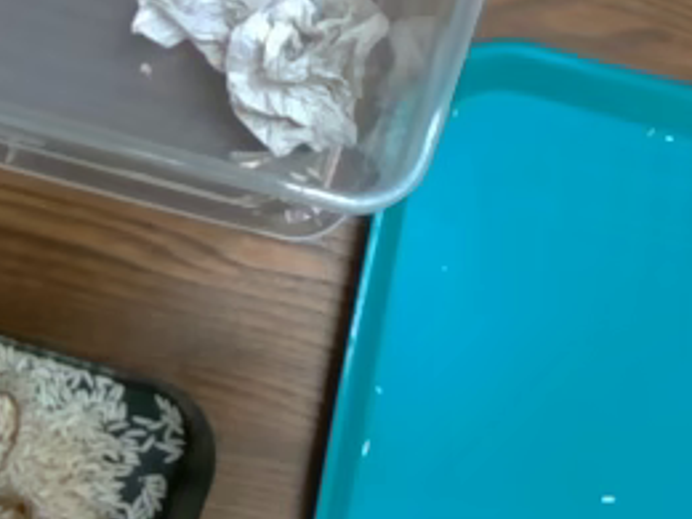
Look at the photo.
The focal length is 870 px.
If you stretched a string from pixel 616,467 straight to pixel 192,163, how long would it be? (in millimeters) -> The distance is about 199mm.
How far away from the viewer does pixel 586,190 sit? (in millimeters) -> It's about 335mm away.
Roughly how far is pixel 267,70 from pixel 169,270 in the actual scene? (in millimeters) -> About 84mm, straight-line.
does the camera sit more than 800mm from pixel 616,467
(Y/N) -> N
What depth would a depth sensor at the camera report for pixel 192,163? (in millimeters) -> Roughly 311mm from the viewpoint.
